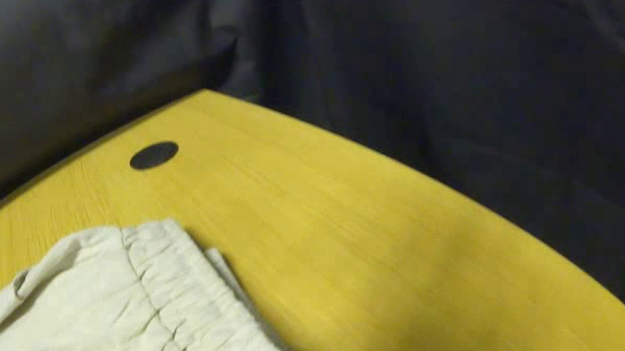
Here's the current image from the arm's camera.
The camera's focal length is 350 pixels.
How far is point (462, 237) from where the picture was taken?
It's about 209mm away.

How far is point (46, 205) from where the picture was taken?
It's about 267mm away.

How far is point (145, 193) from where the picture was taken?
It's about 268mm away.

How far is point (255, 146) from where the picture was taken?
It's about 318mm away.

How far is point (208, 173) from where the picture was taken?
It's about 285mm away.

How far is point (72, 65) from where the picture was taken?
It's about 314mm away.

